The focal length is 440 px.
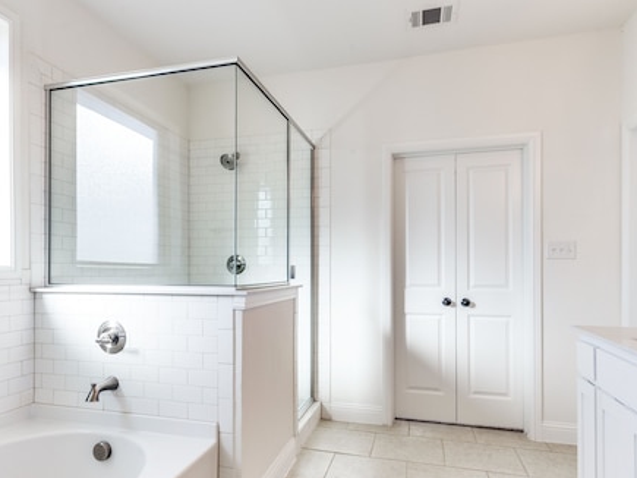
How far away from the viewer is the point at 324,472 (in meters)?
2.35

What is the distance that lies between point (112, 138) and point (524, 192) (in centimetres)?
264

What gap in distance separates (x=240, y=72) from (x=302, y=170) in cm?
120

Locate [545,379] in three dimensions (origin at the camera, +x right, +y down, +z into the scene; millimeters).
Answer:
(1460, 916, 2962)

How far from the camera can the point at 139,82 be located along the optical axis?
2358 mm

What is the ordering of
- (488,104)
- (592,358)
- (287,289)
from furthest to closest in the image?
(488,104) > (287,289) > (592,358)

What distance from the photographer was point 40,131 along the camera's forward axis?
206 centimetres

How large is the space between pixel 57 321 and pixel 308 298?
172 cm

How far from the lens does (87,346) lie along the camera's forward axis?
1.92 metres

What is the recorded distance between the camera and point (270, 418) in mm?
2163

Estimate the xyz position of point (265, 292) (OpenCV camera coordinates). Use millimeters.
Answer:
(-260, 261, 2096)

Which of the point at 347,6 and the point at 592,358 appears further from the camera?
the point at 347,6

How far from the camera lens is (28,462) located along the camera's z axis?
1.67 meters

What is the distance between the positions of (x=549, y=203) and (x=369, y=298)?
1307mm

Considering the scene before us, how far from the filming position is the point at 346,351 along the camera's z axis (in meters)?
3.22

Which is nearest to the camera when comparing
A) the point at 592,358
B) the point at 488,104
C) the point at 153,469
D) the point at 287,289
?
the point at 153,469

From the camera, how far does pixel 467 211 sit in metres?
3.22

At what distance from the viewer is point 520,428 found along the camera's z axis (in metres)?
3.09

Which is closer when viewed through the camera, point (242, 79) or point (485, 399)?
point (242, 79)

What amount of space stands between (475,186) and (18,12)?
2.86 meters

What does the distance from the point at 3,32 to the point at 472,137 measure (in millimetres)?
2748

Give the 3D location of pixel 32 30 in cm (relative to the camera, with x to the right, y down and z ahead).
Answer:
(-139, -101, 206)

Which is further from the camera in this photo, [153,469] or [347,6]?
[347,6]
